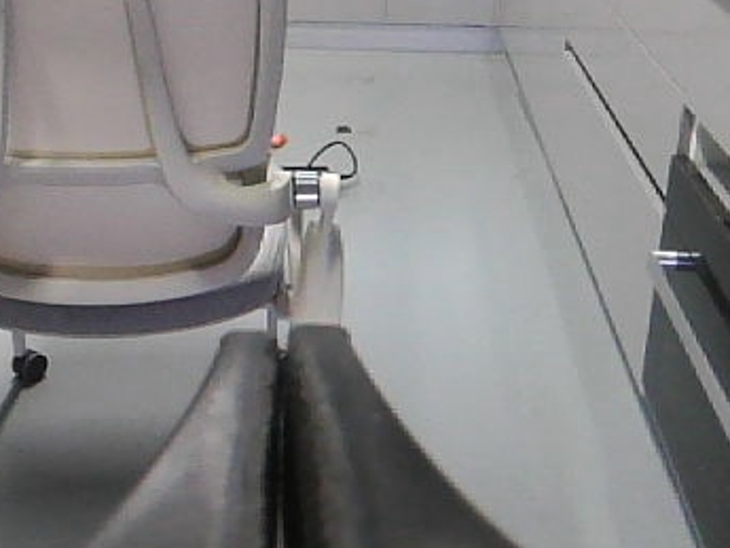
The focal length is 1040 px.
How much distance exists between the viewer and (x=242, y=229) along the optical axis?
1235 mm

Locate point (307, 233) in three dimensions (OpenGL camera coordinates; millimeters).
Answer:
(-69, 48, -1259)

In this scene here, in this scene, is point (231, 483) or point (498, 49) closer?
point (231, 483)

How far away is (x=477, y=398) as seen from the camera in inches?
70.40

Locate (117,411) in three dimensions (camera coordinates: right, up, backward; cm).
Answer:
(-40.6, -22.5, -172.6)

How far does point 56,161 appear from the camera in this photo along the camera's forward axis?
1082 mm

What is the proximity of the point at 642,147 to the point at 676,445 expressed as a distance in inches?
17.64

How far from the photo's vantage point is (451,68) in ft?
11.541

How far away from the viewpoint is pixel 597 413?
1763 millimetres

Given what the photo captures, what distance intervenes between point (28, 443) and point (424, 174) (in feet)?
4.342

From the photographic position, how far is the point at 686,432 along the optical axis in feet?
4.840

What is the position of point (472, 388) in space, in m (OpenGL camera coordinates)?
(0.179, -0.190, -1.814)

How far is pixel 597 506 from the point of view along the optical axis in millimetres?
1564

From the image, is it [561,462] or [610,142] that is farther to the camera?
[610,142]

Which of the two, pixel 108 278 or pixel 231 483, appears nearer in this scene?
pixel 231 483

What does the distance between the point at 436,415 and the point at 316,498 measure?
1.662 meters

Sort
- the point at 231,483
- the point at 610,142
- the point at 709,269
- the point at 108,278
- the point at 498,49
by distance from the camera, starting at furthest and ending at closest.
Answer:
the point at 498,49 → the point at 610,142 → the point at 709,269 → the point at 108,278 → the point at 231,483

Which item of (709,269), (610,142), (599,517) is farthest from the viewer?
(610,142)

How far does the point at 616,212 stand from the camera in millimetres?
1875

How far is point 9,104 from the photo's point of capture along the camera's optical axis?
104.5 cm

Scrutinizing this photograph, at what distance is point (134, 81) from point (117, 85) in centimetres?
1.9

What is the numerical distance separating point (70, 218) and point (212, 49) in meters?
0.261
